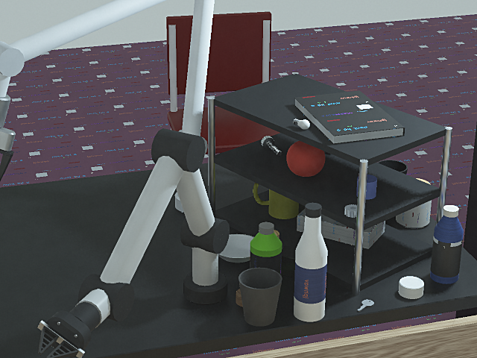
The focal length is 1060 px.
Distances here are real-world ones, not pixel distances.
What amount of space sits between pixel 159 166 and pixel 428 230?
2.530 feet

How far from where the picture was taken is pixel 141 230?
1829 millimetres

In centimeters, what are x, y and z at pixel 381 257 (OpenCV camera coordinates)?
(30.0, 16.5, 221.6)

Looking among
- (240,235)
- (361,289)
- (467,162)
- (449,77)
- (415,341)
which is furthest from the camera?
(449,77)

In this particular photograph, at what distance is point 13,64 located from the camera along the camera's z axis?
198.8cm

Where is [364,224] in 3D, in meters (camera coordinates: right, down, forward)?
(0.246, 0.088, 2.056)

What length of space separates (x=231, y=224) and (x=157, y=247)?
187 millimetres

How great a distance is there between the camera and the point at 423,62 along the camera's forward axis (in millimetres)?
6325

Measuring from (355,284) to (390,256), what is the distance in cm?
16.3

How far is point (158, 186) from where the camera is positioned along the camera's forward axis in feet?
6.047

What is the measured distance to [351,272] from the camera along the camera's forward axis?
2.159m

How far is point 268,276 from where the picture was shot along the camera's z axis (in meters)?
2.022

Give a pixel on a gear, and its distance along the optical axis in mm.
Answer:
(350, 210), 2077 mm

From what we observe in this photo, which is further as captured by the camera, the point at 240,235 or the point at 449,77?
the point at 449,77

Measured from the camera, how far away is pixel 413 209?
2342 mm

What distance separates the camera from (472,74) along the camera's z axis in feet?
20.118

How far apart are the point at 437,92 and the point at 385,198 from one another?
381.3 cm

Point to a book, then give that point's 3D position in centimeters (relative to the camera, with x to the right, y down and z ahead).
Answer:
(348,117), at (22.3, -12.5, 214.3)
